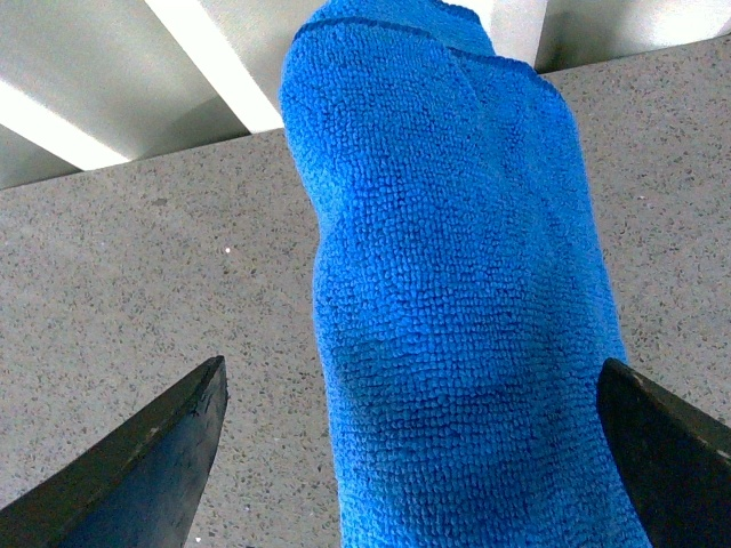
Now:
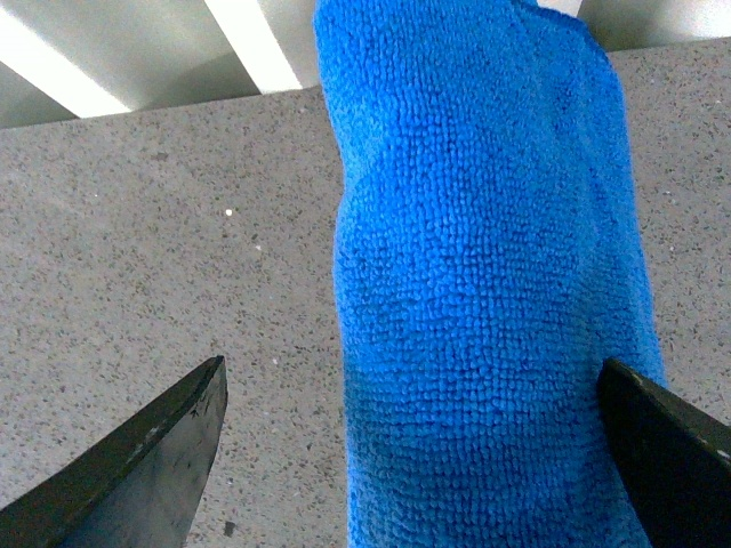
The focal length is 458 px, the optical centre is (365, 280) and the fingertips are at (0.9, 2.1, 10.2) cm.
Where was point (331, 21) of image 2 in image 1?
[293, 97]
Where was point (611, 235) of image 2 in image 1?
[567, 258]
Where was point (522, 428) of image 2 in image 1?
[479, 448]
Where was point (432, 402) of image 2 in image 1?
[399, 430]
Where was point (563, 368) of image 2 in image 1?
[517, 389]
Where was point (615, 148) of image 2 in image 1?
[568, 174]
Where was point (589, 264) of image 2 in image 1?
[545, 288]
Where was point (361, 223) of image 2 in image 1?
[331, 274]
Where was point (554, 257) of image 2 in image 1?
[502, 290]
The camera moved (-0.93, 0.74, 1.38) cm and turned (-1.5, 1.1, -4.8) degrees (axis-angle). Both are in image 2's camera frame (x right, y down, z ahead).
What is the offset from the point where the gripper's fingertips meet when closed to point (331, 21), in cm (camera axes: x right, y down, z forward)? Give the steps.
In image 1: (293, 97)
Lens distortion: small
Without the rotation = (293, 97) rotated by (1.5, -1.1, 4.8) degrees = (299, 77)
Parallax in y = 77 - 21 = 56 px
Pixels from centre = 77 - 280 = -203 px
Depth = (focal length · move down - pixels from centre · move ahead) / parallax = (458 · 0.74 - (-203) · 1.38) / 56 = (338.92 - (-280.14)) / 56 = 619.06 / 56 = 11.1 cm
Right of the camera = (x - centre x) · depth / focal length = (331 - 365) · 11.1 / 458 = -0.8 cm
Down from the camera = (y - centre y) · depth / focal length = (21 - 280) · 11.1 / 458 = -6.3 cm
Offset = (right, down, depth) - fingertips = (-0.8, -6.3, 11.1) - (0.9, 2.1, 10.2) = (-1.7, -8.4, 0.9) cm
Would closing now pinch that exact spot? no
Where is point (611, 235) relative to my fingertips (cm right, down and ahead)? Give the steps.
In image 1: (567, 258)
Lens distortion: small
Without the rotation = (567, 258) rotated by (1.5, -1.1, 4.8) degrees = (558, 263)
Parallax in x = 558 - 611 = -53 px
Pixels from centre = 558 - 365 = 193 px
Depth = (focal length · move right - pixels from centre · move ahead) / parallax = (458 · (-0.93) - 193 · 1.38) / (-53) = (-425.94 - 266.34) / (-53) = -692.28 / (-53) = 13.1 cm
Right of the camera = (x - centre x) · depth / focal length = (611 - 365) · 13.1 / 458 = 7.0 cm
Down from the camera = (y - centre y) · depth / focal length = (235 - 280) · 13.1 / 458 = -1.3 cm
Offset = (right, down, depth) - fingertips = (7.0, -1.3, 13.1) - (0.9, 2.1, 10.2) = (6.1, -3.4, 2.9) cm
Would closing now pinch that exact spot? no
